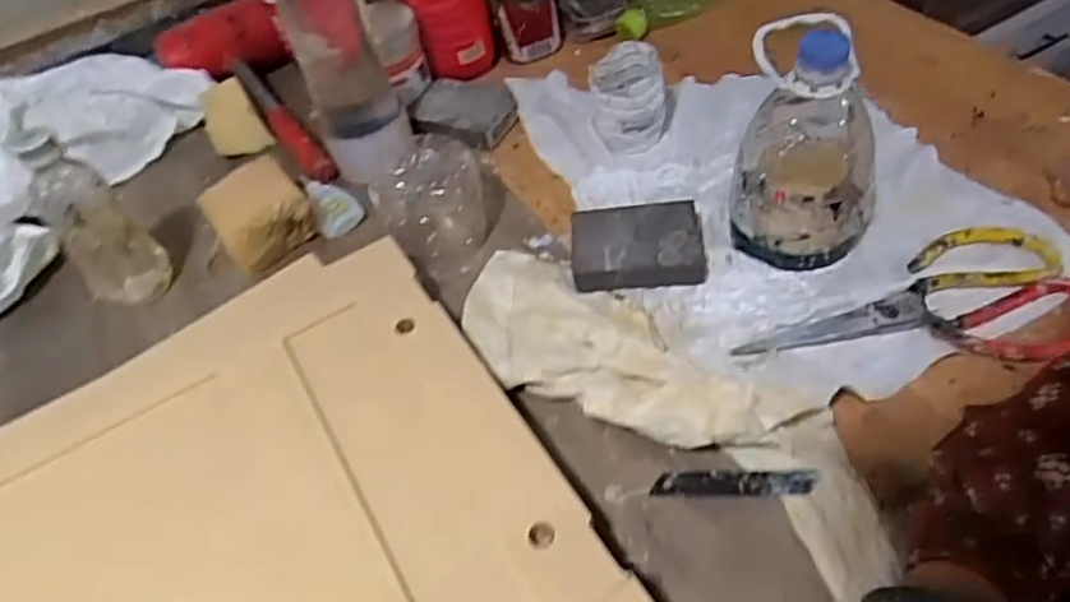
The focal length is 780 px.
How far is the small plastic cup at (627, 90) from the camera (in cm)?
70.3
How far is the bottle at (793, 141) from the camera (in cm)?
56.5
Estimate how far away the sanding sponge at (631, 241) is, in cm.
61.8
